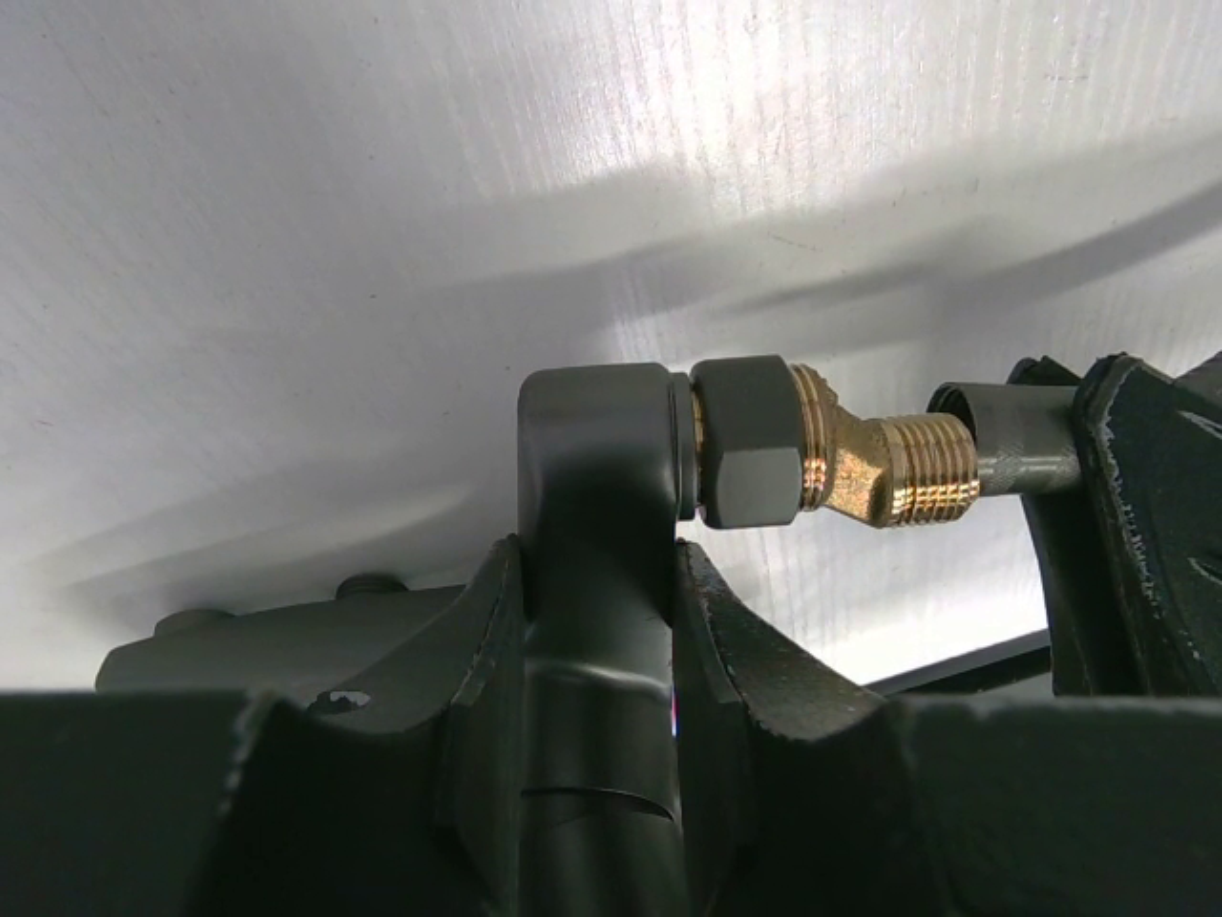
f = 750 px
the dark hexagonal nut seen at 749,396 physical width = 1.6 cm
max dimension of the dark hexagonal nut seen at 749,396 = 2.8 cm
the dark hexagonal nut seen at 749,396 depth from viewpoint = 12.0 cm
